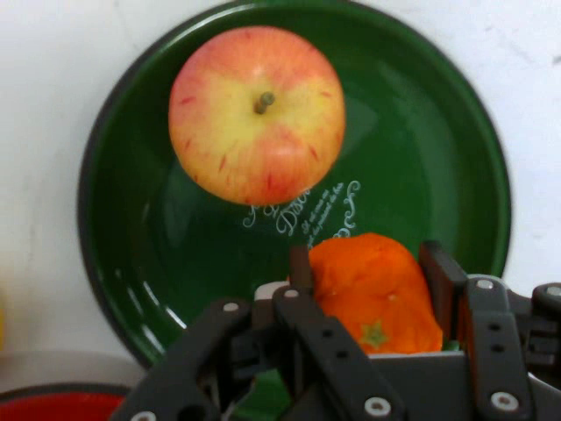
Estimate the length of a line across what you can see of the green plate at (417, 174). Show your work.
Real size: about 21.5 cm
Opposite edges: (78, 212), (483, 108)
Size in the image = sqrt((483 - 78)^2 + (212 - 108)^2) = 418 px
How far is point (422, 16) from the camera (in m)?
0.317
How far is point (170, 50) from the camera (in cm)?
27.3
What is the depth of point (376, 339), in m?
0.164
